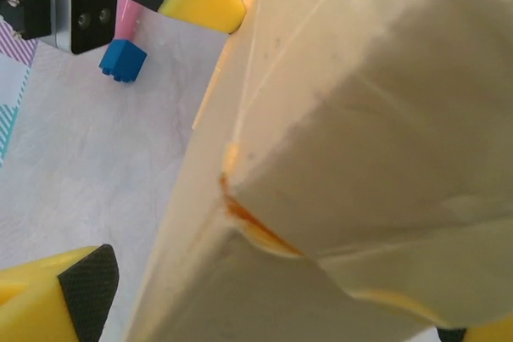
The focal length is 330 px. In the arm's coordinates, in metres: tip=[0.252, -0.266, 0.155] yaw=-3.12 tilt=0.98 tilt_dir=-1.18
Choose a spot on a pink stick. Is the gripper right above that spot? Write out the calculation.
Pink stick: pixel (129, 10)
Spot straight below the gripper: (377, 278)
Offset right in the image: about -0.254 m
Offset up in the image: about 0.320 m
Image right, in the arm's axes = (cos(yaw), sin(yaw)) = (cos(-3.12), sin(-3.12)) = (-1.000, -0.022)
Image up, in the arm's axes = (-sin(yaw), cos(yaw)) = (0.022, -1.000)
Move = offset right * image right + offset up * image up = -0.254 * (-1.000, -0.022) + 0.320 * (0.022, -1.000) = (0.261, -0.314) m
New position = tip + move = (0.252, -0.266) + (0.261, -0.314) = (0.513, -0.580) m
Distance to move = sqrt(0.261^2 + (-0.314)^2) = 0.408 m
Lined up (within 0.02 m)? 0.408 >= 0.02, so no
